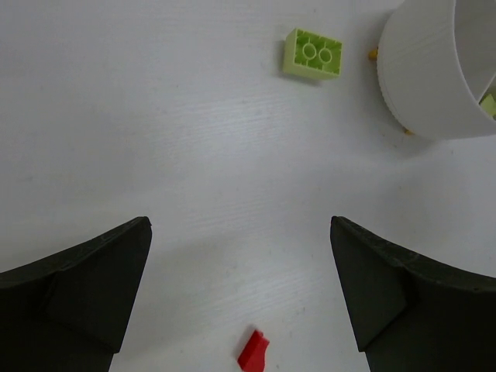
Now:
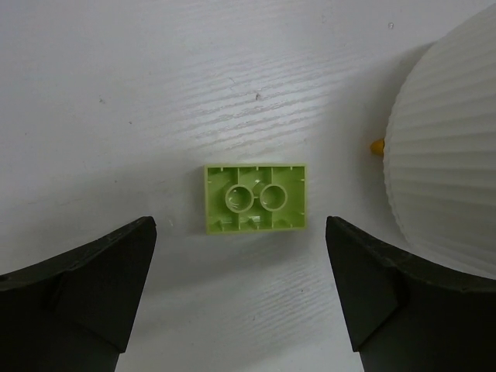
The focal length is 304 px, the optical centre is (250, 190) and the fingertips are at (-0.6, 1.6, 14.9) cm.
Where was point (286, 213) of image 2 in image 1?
[330, 66]
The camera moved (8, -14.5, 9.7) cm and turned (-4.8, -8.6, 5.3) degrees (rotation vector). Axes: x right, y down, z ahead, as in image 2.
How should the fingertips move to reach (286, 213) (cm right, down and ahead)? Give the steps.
Same point in image 1: (330, 66)
Lens distortion: small
Corrected for the turn = (330, 66) rotated by (4.8, 8.6, -5.3) degrees = (371, 18)
Parallax in y = 18 - 213 = -195 px
Pixels from centre = 18 - 190 = -172 px
Depth = (focal length × move down - pixels from centre × move ahead) / parallax = (304 × (-14.5) - (-172) × 9.7) / (-195) = (-4408 - (-1668.4)) / (-195) = -2739.6 / (-195) = 14.0 cm
Right of the camera = (x - centre x) × depth / focal length = (286 - 250) × 14.0 / 304 = 1.7 cm
Down from the camera = (y - centre y) × depth / focal length = (213 - 190) × 14.0 / 304 = 1.1 cm
Offset = (right, down, depth) - fingertips = (1.7, 1.1, 14.0) - (-0.6, 1.6, 14.9) = (2.3, -0.5, -0.9) cm
Between the fingers? maybe
